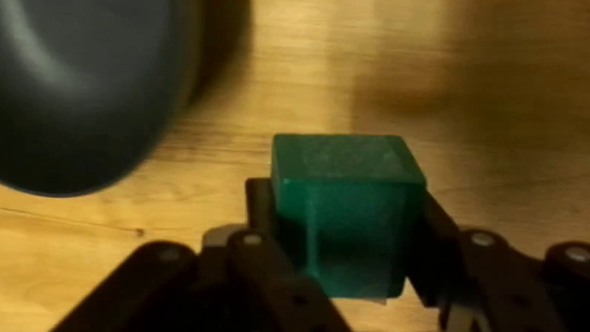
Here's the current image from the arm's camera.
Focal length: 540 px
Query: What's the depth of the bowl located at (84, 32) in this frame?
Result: From where the picture was taken, the bowl located at (84, 32) is about 29.3 cm away.
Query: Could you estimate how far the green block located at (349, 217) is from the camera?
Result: Measured from the camera, the green block located at (349, 217) is 14.3 cm away.
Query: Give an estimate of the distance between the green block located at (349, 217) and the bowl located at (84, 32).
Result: Straight-line distance, the green block located at (349, 217) to the bowl located at (84, 32): 21.6 cm.
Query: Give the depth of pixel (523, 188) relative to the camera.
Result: The depth of pixel (523, 188) is 26.3 cm.
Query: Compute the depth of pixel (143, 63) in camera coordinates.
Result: Pixel (143, 63) appears at a camera distance of 28.9 cm.
